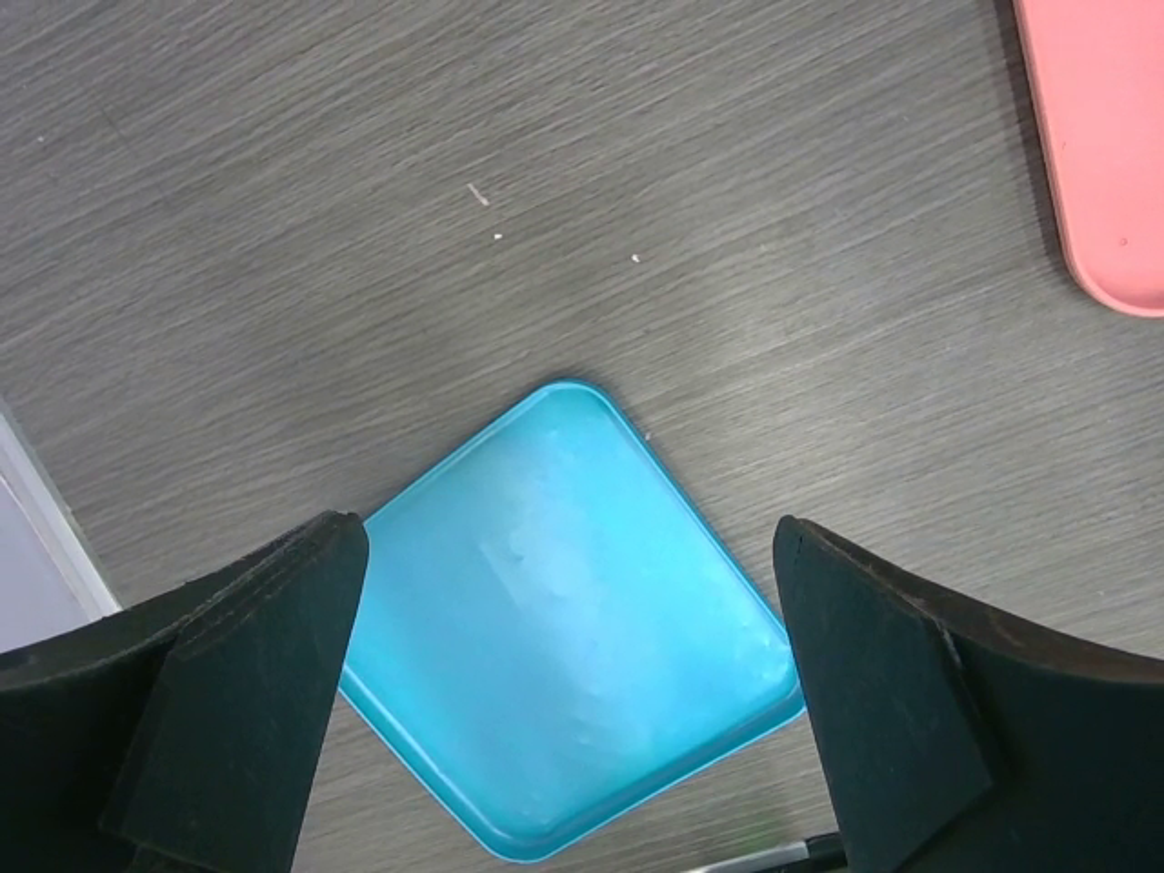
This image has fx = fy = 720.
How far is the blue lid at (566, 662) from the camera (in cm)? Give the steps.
Actual size ≈ 18.5 cm
Opposite edges: (424, 475), (661, 788)
Apparent size = √((661 - 424)² + (788 - 475)²) = 393 px
Distance from the camera = focal length · actual size / apparent size = 720 · 18.5 / 393 = 33.9 cm
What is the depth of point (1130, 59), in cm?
24.6
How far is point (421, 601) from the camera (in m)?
0.329
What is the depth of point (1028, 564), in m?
0.298
